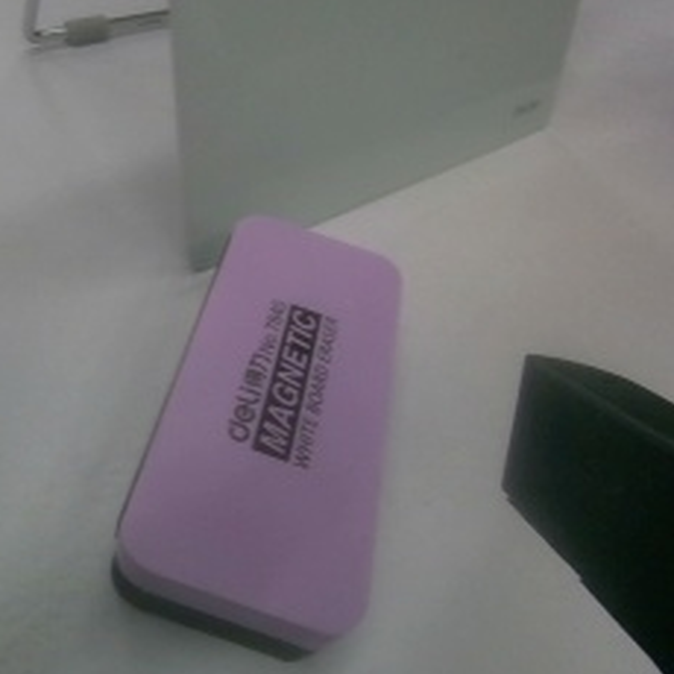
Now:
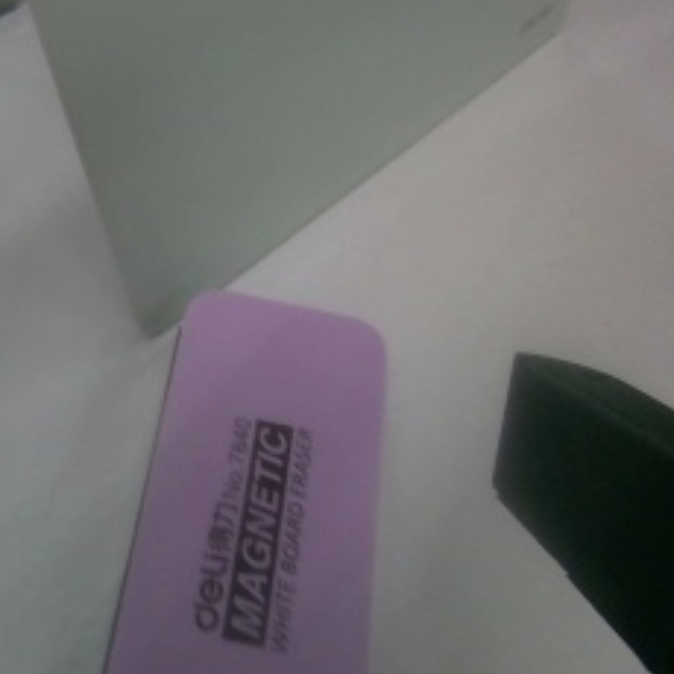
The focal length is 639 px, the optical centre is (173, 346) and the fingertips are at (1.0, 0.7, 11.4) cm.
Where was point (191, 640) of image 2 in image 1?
[224, 446]
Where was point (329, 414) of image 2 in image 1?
[354, 311]
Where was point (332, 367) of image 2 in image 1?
[358, 281]
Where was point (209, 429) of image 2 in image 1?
[249, 303]
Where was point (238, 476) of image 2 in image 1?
[273, 338]
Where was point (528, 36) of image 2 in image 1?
[521, 121]
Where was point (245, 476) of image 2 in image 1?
[278, 340]
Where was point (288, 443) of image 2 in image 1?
[317, 324]
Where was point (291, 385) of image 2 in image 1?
[322, 286]
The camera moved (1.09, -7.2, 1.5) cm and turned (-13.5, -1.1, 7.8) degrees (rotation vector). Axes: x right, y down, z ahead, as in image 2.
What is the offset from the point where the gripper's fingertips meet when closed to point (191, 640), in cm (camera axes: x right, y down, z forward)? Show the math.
In image 1: (224, 446)
Lens distortion: small
With the camera's turn undone = (224, 446) rotated by (13.5, 1.1, -7.8) degrees = (239, 286)
Shift in y = 286 - 640 = -354 px
Pixels from centre = 286 - 346 = -60 px
Depth = (focal length * move down - pixels from centre * move ahead) / shift = (639 * (-7.2) - (-60) * 1.5) / (-354) = (-4600.8 - (-90)) / (-354) = -4510.8 / (-354) = 12.7 cm
Right of the camera = (x - centre x) * depth / focal length = (191 - 173) * 12.7 / 639 = 0.4 cm
Down from the camera = (y - centre y) * depth / focal length = (640 - 346) * 12.7 / 639 = 5.8 cm
Offset = (right, down, depth) - fingertips = (0.4, 5.8, 12.7) - (1.0, 0.7, 11.4) = (-0.6, 5.1, 1.3) cm
Between the fingers? no
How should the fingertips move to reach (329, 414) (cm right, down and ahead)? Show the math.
In image 1: (354, 311)
Lens distortion: small
With the camera's turn undone = (354, 311) rotated by (13.5, 1.1, -7.8) degrees = (359, 128)
Shift in y = 128 - 414 = -286 px
Pixels from centre = 128 - 346 = -218 px
Depth = (focal length * move down - pixels from centre * move ahead) / shift = (639 * (-7.2) - (-218) * 1.5) / (-286) = (-4600.8 - (-327)) / (-286) = -4273.8 / (-286) = 14.9 cm
Right of the camera = (x - centre x) * depth / focal length = (329 - 173) * 14.9 / 639 = 3.6 cm
Down from the camera = (y - centre y) * depth / focal length = (414 - 346) * 14.9 / 639 = 1.6 cm
Offset = (right, down, depth) - fingertips = (3.6, 1.6, 14.9) - (1.0, 0.7, 11.4) = (2.6, 0.9, 3.5) cm
Between the fingers? no
